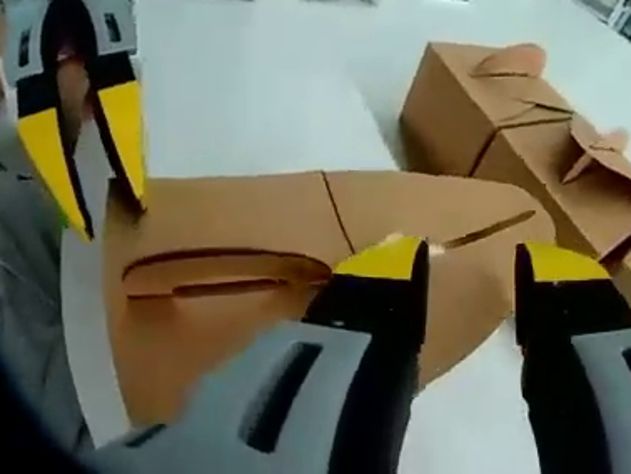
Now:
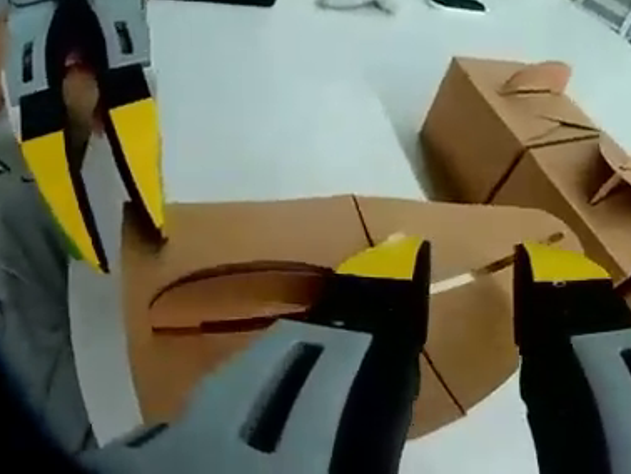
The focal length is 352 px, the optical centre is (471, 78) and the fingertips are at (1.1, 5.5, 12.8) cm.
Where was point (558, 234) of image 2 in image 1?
[530, 212]
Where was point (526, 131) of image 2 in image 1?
[499, 112]
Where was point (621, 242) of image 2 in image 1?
[594, 222]
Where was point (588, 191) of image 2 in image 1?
[560, 170]
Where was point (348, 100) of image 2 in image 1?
[328, 88]
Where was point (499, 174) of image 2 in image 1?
[474, 156]
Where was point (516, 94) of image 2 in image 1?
[490, 76]
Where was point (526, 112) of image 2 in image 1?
[500, 94]
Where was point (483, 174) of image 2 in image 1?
[459, 158]
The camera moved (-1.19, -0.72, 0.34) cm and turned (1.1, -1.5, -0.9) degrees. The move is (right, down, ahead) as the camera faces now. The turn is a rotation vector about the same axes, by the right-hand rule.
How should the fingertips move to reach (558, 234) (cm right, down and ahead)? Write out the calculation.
Same point in image 1: (530, 212)
Lens distortion: too large to triangulate
Estimated depth ≈ 14.2 cm
Right of the camera ≈ 3.9 cm
Down from the camera ≈ 6.9 cm
Offset = (right, down, depth) - fingertips = (3.9, 6.9, 14.2) - (1.1, 5.5, 12.8) = (2.8, 1.4, 1.4) cm
Is that point where the fingertips would close? maybe
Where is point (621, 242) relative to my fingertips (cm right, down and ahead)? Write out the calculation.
Same point in image 1: (594, 222)
Lens distortion: too large to triangulate
Estimated depth ≈ 16.2 cm
Right of the camera ≈ 8.1 cm
Down from the camera ≈ 8.9 cm
Offset = (right, down, depth) - fingertips = (8.1, 8.9, 16.2) - (1.1, 5.5, 12.8) = (7.0, 3.4, 3.4) cm
Is that point where the fingertips would close? no
